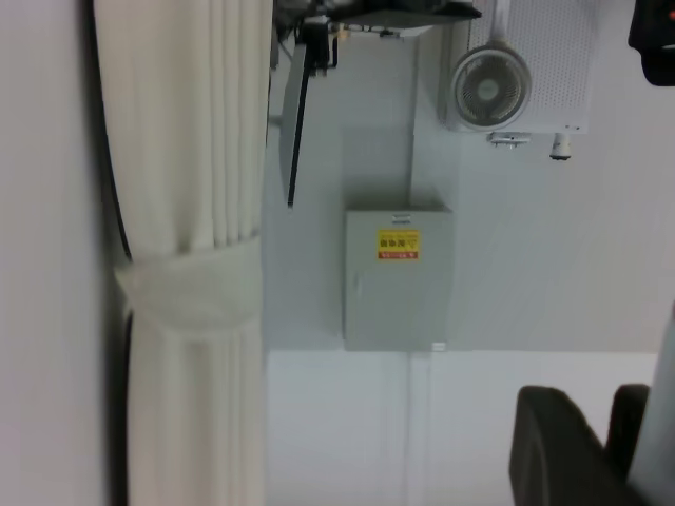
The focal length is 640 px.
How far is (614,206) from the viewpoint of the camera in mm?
3184

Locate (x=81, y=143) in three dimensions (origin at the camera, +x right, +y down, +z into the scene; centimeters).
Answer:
(-25.5, -11.7, 65.9)

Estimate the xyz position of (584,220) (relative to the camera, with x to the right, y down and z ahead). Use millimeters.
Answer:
(1255, -189, 3212)

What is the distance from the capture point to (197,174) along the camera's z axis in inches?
27.20

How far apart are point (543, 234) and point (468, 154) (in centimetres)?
56.4

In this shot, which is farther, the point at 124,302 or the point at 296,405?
the point at 296,405

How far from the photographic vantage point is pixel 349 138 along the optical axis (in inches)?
123.06

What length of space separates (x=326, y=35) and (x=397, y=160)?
1.257 m

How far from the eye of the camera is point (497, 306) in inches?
132.42

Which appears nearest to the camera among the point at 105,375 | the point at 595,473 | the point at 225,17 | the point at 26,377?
the point at 595,473

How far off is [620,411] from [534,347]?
3.488m

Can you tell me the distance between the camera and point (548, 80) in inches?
113.03

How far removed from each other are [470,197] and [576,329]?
92.0cm

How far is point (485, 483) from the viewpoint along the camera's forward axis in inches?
145.00

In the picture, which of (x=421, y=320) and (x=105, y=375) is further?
(x=421, y=320)

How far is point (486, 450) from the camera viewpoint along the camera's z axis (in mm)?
3622

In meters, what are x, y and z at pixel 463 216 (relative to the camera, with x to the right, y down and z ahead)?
(0.660, -0.213, 3.228)

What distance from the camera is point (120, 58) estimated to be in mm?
638

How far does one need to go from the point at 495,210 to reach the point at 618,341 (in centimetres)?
99.1

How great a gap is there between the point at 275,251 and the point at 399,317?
73.9 cm

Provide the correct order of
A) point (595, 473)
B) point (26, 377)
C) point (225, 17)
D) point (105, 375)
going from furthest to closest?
1. point (105, 375)
2. point (225, 17)
3. point (26, 377)
4. point (595, 473)

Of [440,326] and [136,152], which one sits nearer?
[136,152]

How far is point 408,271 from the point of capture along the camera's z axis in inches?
130.34
